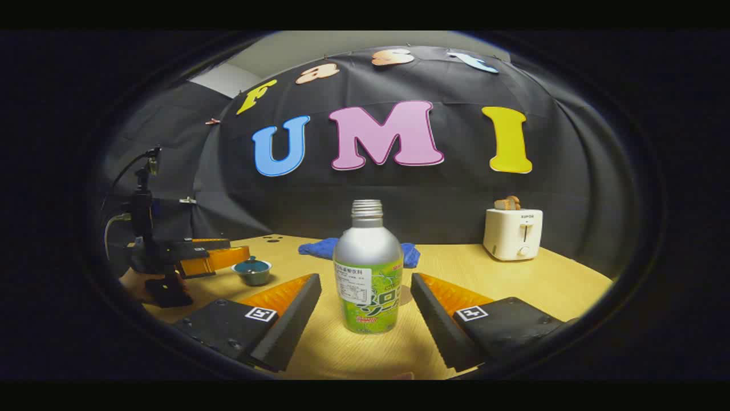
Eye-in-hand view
<question>Is the spot at (250, 142) less than 1.3 m from the camera? (Y/N)</question>
<answer>Y.</answer>
<question>Estimate the true distance between the spot at (250, 142) and the spot at (448, 236). (in metres)</question>
<answer>0.970 m.</answer>
<question>If I'm looking through this camera, how far away is the spot at (414, 213), in metres?</question>
<answer>0.570 m.</answer>
<question>For this photo, is the spot at (222, 285) or the spot at (387, 159) closer to the camera?</question>
<answer>The spot at (222, 285).</answer>
<question>What's the distance to the spot at (448, 236) from the camera position, in metres?</question>
<answer>0.555 m.</answer>
